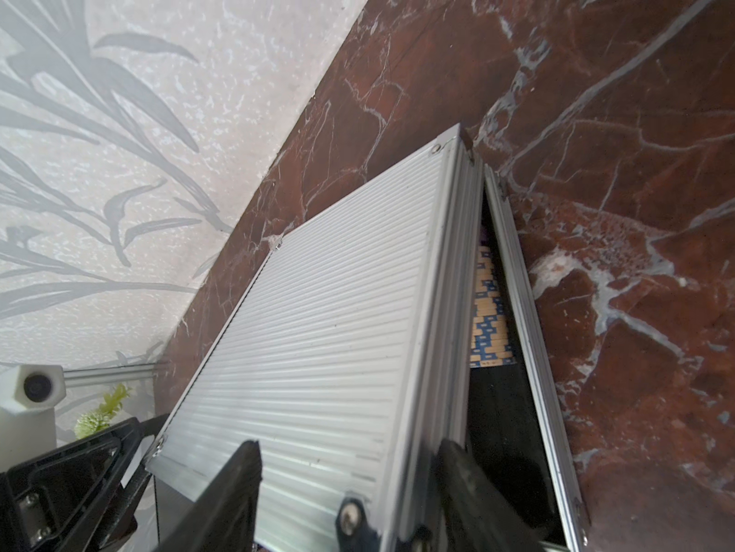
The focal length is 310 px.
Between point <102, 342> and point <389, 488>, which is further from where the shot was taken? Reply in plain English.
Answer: Point <102, 342> is farther.
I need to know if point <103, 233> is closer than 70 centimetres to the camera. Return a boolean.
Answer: true
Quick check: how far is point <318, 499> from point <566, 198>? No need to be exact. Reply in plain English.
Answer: Around 21 centimetres.
